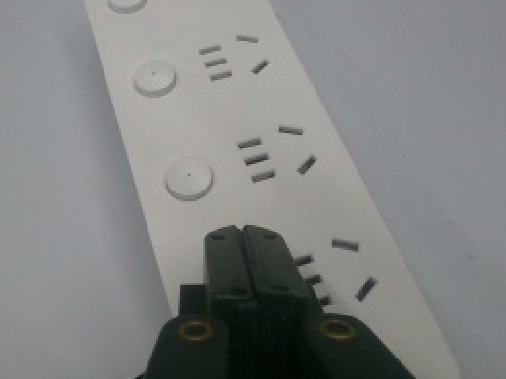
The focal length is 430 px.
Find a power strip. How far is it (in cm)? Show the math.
Location: (239, 159)
Endpoints: (157, 260), (349, 160)
Apparent size = √((349 - 157)² + (260 - 160)²) = 216 px
Real size ≈ 6.7 cm
Depth = focal length × real size / apparent size = 430 × 6.7 / 216 = 13.3 cm
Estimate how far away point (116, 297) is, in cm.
15.1
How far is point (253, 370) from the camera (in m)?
0.08
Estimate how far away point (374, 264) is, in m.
0.12
